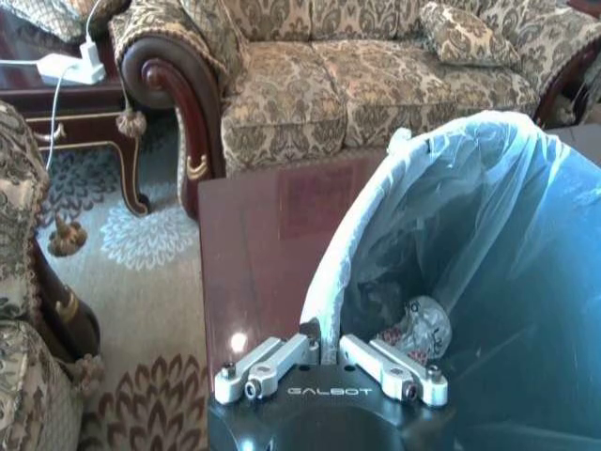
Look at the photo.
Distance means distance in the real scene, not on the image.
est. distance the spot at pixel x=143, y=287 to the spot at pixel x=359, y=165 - 92 centimetres
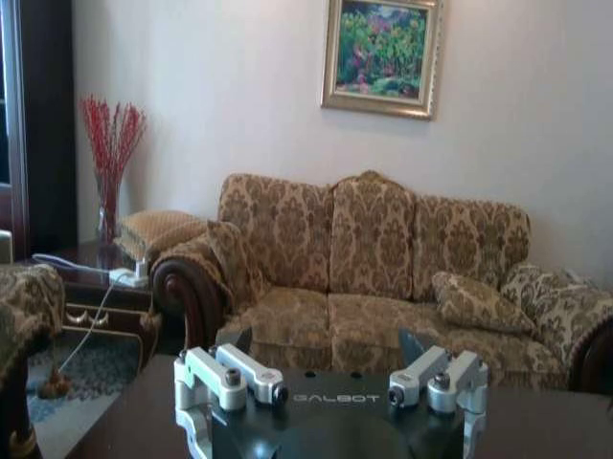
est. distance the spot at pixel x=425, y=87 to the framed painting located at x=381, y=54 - 35 centimetres
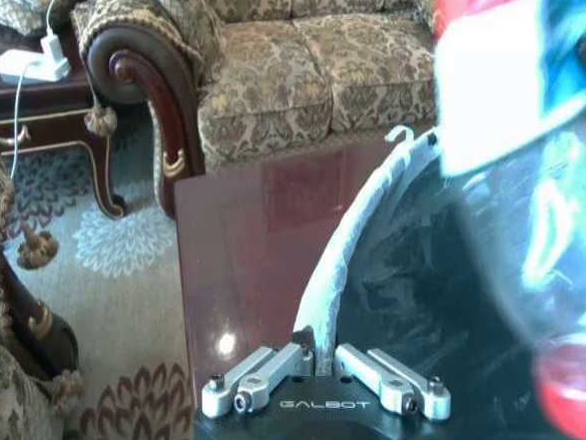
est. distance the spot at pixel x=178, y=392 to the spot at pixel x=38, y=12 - 111 centimetres
